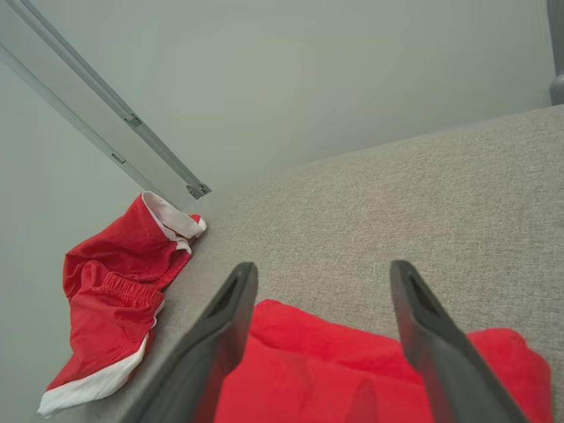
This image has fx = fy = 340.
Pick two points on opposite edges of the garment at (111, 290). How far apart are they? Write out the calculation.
True span ≈ 22.9 cm
Opposite edges: (52, 413), (158, 196)
Span in the image = √((158 - 52)² + (413 - 196)²) = 242 px
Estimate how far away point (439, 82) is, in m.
0.524
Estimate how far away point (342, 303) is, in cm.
22.4
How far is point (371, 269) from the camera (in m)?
0.229
